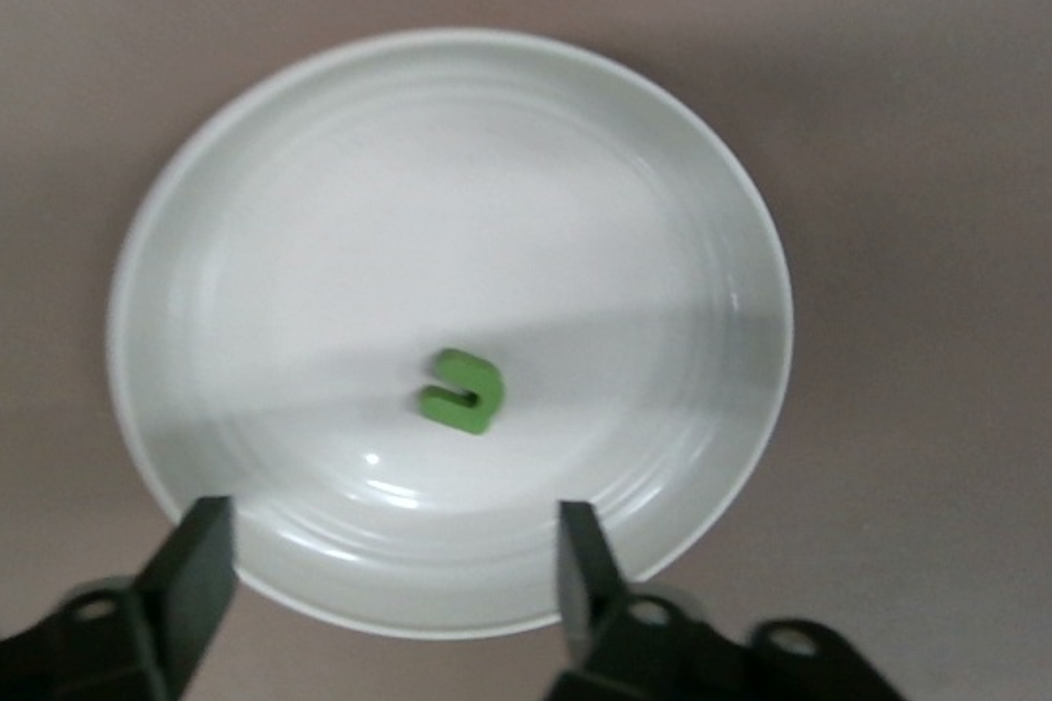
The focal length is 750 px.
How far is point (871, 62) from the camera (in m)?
0.22
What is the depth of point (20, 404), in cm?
24.2
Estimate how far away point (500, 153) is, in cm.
21.4
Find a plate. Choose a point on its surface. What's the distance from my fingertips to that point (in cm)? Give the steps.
Where the fingertips would meet: pixel (399, 533), depth ≈ 16.4 cm
Plate: pixel (493, 196), depth ≈ 22.0 cm
Ahead = object depth - fingertip depth = 22.0 - 16.4 = 5.6 cm
Right of the fingertips ≈ 2.4 cm
Down from the fingertips ≈ -7.9 cm
Straight-line distance = √(ahead² + right² + down²) = √(5.6² + 2.4² + (-7.9)²) = 10.0 cm
